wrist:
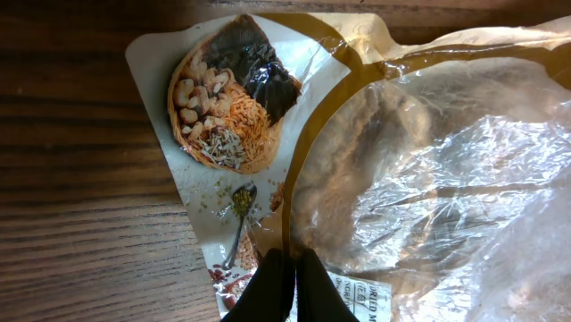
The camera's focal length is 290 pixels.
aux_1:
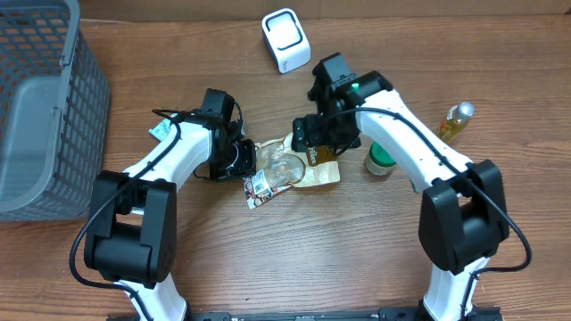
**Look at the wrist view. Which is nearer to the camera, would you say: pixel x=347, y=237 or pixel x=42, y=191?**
pixel x=42, y=191

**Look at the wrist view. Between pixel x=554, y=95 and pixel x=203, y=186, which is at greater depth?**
pixel x=554, y=95

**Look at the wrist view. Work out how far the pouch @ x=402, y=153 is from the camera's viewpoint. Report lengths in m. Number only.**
0.111

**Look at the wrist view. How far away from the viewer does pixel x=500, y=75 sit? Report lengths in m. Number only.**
0.116

